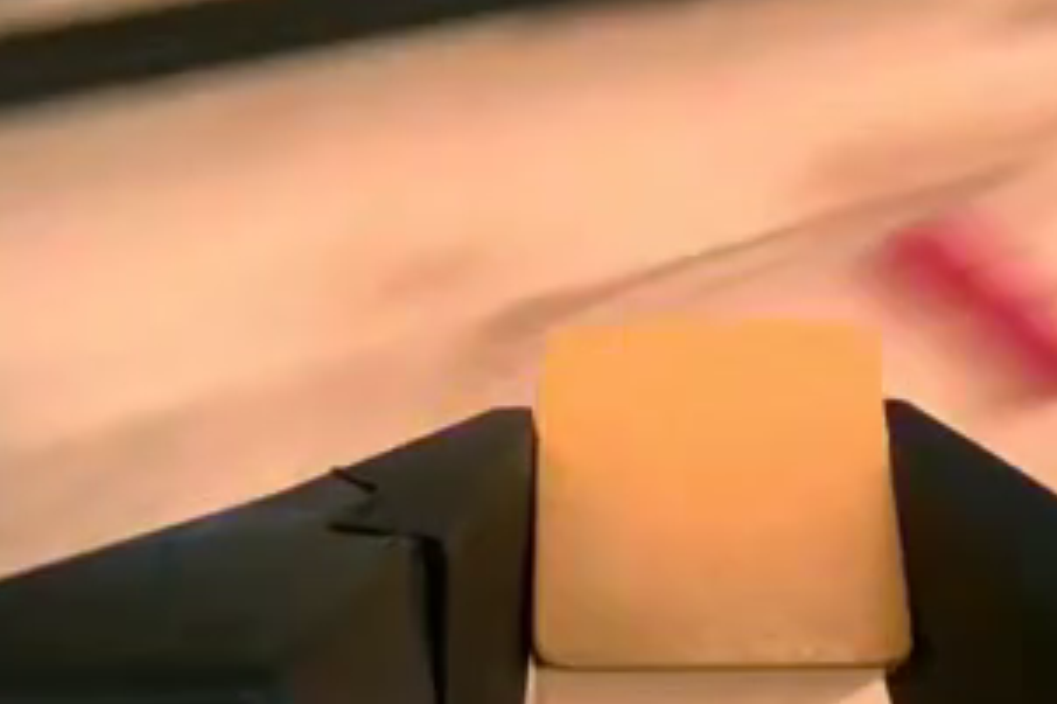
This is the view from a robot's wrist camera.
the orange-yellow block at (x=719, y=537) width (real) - 0.03 m
